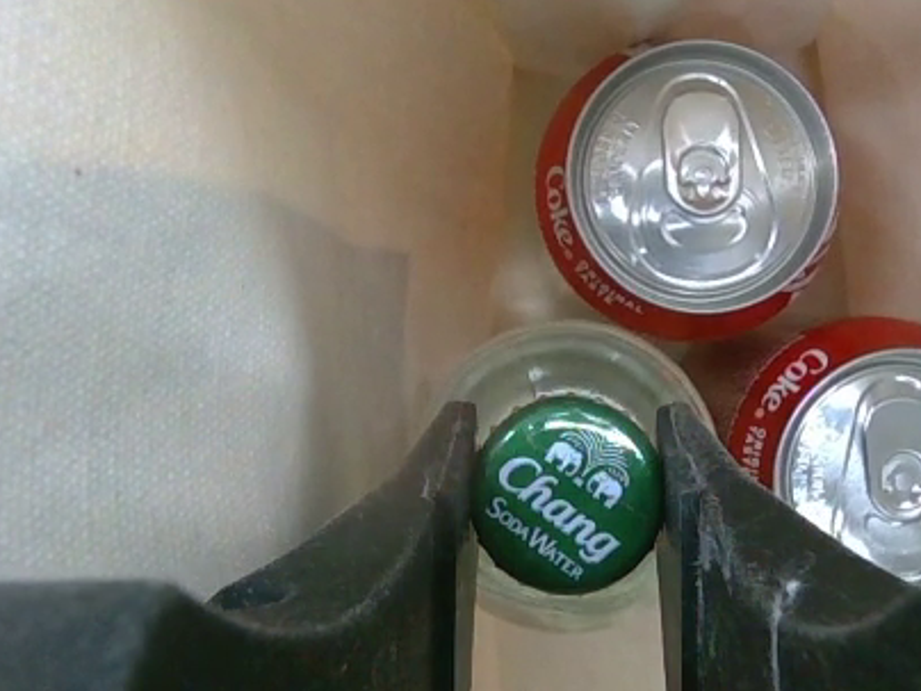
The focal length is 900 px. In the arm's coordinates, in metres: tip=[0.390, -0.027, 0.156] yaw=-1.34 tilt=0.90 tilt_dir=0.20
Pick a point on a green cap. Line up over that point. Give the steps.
Green cap: pixel (571, 489)
Going straight down, the gripper lands at: (571, 419)
Error right in the image ≈ -0.001 m
Error up in the image ≈ -0.005 m
Image right, in the arm's axes = (cos(yaw), sin(yaw)) = (cos(-1.34), sin(-1.34)) = (0.229, -0.973)
Image up, in the arm's axes = (-sin(yaw), cos(yaw)) = (0.973, 0.229)
Move = error right × image right + error up × image up = -0.001 × (0.229, -0.973) + (-0.005) × (0.973, 0.229) = (-0.005, 0.000) m
New position = tip + move = (0.390, -0.027) + (-0.005, 0.000) = (0.385, -0.027) m
Length of the move = √((-0.005)² + 0.000²) = 0.005 m
Lined up already (within 0.02 m)? 0.005 < 0.02, so yes
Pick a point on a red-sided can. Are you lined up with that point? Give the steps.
Red-sided can: pixel (687, 158)
Going straight down, the gripper lands at: (571, 419)
Error right in the image ≈ 0.024 m
Error up in the image ≈ 0.049 m
Image right, in the arm's axes = (cos(yaw), sin(yaw)) = (cos(-1.34), sin(-1.34)) = (0.229, -0.973)
Image up, in the arm's axes = (-sin(yaw), cos(yaw)) = (0.973, 0.229)
Move = error right × image right + error up × image up = 0.024 × (0.229, -0.973) + 0.049 × (0.973, 0.229) = (0.053, -0.012) m
New position = tip + move = (0.390, -0.027) + (0.053, -0.012) = (0.443, -0.039) m
Length of the move = √(0.053² + (-0.012)²) = 0.054 m
Lined up (within 0.02 m)? 0.054 ≥ 0.02, so no
